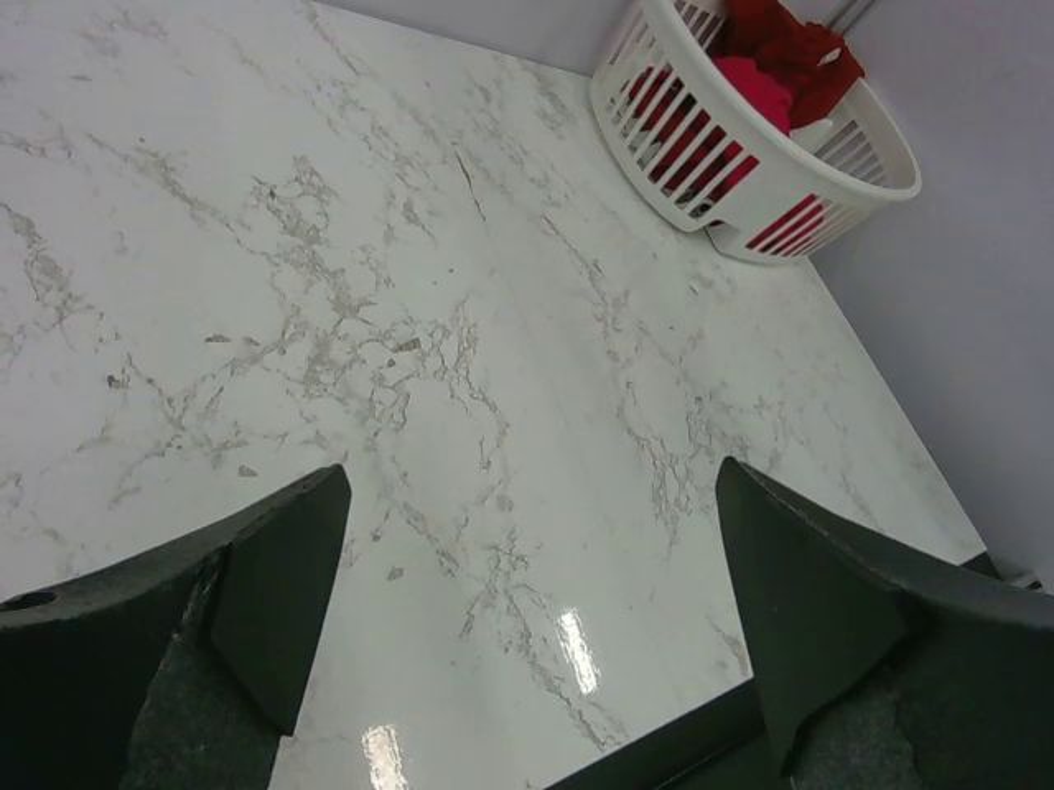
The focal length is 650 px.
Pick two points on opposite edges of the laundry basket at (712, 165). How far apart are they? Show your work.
True span ≈ 36.3 cm
Edge pixels: (601, 58), (872, 211)
Apparent span = sqrt((872 - 601)^2 + (211 - 58)^2) = 311 px
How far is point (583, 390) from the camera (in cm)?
53.7
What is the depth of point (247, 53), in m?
0.54
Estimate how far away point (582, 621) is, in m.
0.43
